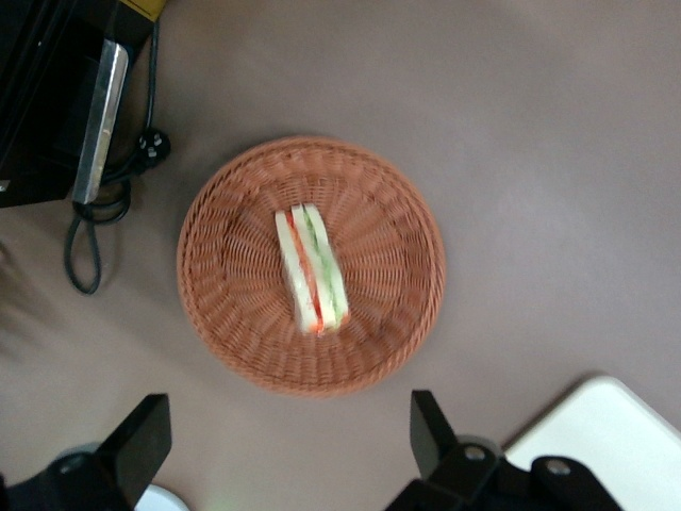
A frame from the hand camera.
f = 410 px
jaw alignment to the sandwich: 20 mm left; 1 mm up
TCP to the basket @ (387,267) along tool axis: 325 mm
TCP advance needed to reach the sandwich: 257 mm
